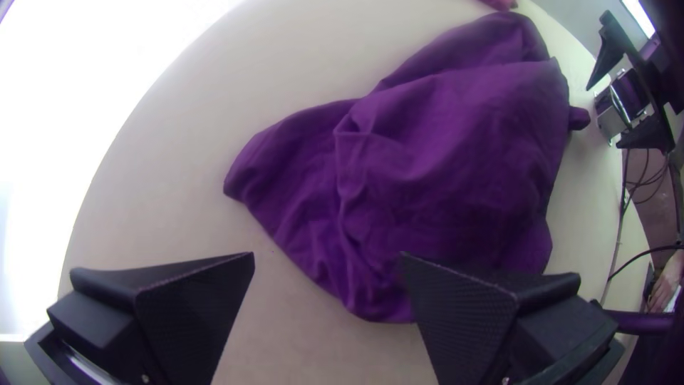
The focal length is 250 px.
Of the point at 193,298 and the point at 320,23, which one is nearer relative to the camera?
the point at 193,298

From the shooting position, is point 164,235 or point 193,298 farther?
point 164,235

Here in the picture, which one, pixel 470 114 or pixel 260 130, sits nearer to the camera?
pixel 470 114

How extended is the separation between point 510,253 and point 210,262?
0.21 m

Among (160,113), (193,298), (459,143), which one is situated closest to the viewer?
(193,298)

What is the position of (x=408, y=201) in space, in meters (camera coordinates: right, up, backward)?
(0.050, -0.002, -0.140)

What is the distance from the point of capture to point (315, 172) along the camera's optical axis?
217 mm

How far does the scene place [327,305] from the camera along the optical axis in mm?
201

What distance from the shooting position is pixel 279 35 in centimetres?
28.2

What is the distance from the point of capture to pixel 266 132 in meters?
0.22

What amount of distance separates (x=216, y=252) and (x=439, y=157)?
0.693 feet

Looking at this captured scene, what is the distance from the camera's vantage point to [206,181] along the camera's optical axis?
24.1 cm

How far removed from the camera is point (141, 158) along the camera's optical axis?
26.3cm

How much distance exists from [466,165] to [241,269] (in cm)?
13.5

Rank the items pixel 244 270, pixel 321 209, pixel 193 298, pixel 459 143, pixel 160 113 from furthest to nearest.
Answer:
1. pixel 160 113
2. pixel 321 209
3. pixel 459 143
4. pixel 244 270
5. pixel 193 298

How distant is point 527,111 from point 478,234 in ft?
0.39

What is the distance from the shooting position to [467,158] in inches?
5.18

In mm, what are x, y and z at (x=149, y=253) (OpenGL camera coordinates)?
(-207, -66, -231)

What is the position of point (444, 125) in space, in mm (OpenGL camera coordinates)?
(79, 48, -145)

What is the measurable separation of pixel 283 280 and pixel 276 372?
3.79 inches

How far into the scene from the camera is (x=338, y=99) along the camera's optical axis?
0.807ft

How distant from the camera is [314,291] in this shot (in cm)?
20.5

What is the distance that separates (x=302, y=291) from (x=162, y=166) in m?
0.22
